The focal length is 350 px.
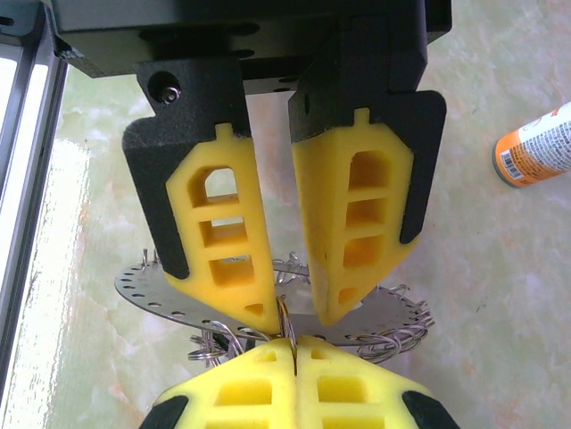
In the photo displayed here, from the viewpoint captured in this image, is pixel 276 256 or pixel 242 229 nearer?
pixel 242 229

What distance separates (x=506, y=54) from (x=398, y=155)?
1.319ft

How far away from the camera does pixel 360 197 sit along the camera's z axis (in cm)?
8.6

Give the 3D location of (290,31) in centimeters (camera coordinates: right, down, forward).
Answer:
(0.1, -3.8, 7.1)

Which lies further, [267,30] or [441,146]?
[441,146]

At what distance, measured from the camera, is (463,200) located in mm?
314

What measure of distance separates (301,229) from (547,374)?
24.9cm

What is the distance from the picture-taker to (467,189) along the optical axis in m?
0.319

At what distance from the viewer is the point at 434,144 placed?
8.2 cm

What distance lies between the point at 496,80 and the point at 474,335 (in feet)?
0.864

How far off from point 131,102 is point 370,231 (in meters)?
0.224

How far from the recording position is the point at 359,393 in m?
0.072

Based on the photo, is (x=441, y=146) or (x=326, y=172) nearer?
(x=326, y=172)

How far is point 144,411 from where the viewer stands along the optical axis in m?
0.207

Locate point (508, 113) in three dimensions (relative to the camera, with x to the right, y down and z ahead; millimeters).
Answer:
(229, -106, 358)

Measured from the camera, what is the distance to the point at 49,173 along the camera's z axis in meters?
0.224

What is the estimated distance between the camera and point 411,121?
0.079m

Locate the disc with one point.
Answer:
[144,290]
